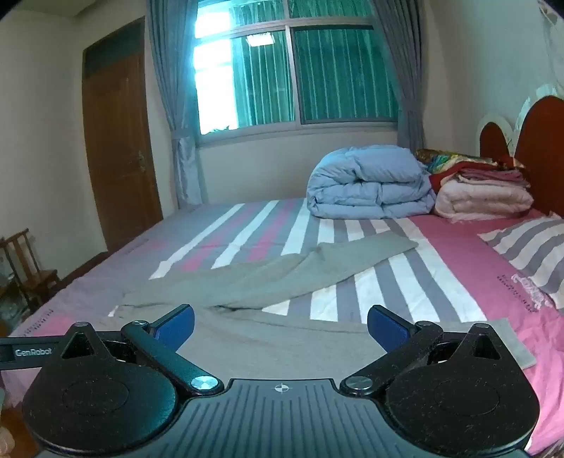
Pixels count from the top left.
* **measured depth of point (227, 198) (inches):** 77
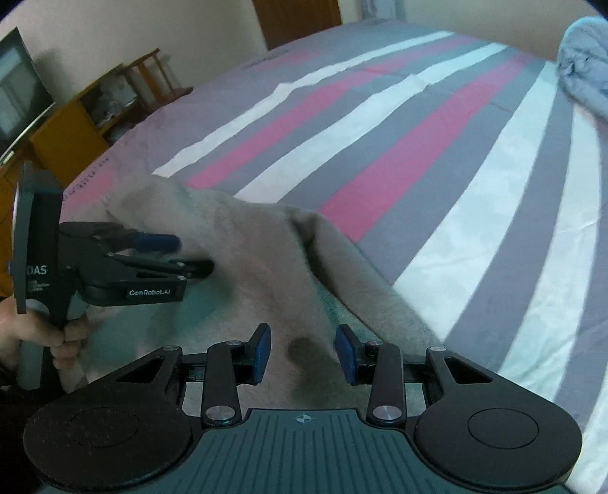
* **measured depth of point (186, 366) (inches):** 3
